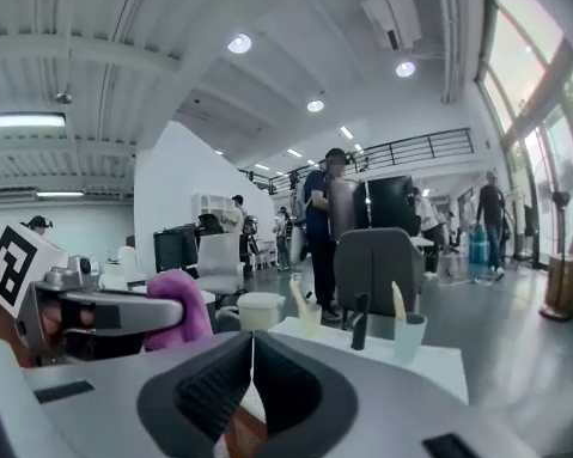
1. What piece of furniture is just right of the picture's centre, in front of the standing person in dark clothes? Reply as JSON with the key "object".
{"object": "office chair"}
2. What's the length of the vector from the point at <180, 297> to pixel <409, 164> (feet)? Number only.
21.3
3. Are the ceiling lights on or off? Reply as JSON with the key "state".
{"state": "on"}
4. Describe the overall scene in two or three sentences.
This is a wide-angle view of a bright, open indoor workspace with a high white ceiling, round and strip lights, and tall windows on the right. Several people are standing around in the background among office chairs and equipment. Dark gripper jaws are in the foreground, near a white surface holding a couple of cups.
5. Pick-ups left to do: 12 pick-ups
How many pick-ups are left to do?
There are 12 pick-ups left to do.
6. What's the camera depth reading for pixel <120, 138> (feet)? Number only.
6.6
7. Please determine whether pixel <275, 181> is closer to the camera than the point at <180, 297>.
no
